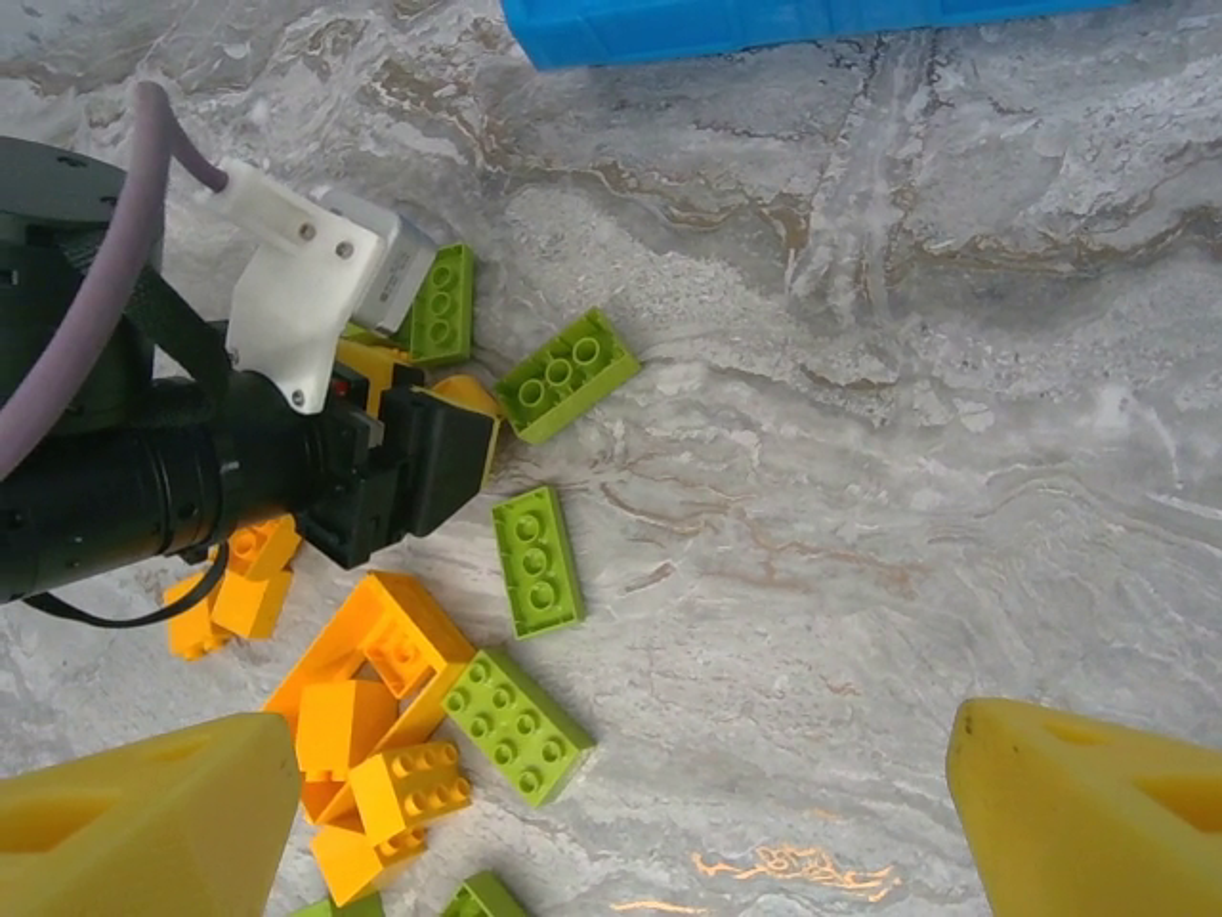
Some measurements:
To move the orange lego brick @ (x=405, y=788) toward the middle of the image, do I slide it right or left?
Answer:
right
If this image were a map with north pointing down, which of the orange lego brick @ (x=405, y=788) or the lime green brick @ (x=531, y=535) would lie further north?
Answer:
the orange lego brick
